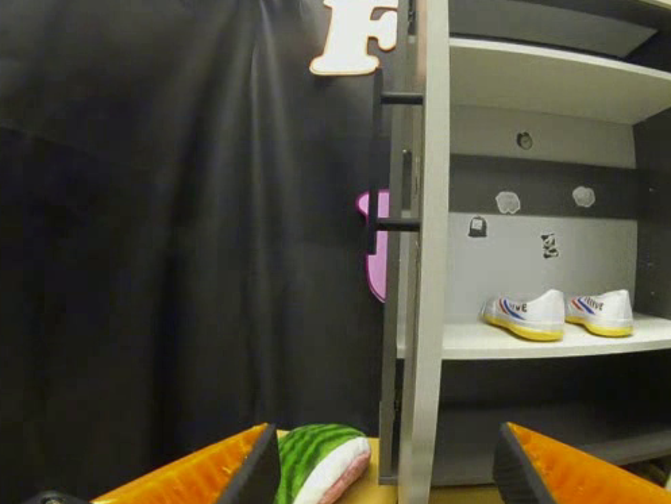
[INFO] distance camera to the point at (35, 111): 15.7 inches
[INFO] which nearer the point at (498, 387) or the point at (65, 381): the point at (65, 381)
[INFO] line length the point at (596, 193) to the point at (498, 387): 18.3 inches
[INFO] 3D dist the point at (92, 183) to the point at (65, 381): 12.0 inches
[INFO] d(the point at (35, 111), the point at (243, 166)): 22.5 inches
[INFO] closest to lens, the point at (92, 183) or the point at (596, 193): the point at (92, 183)
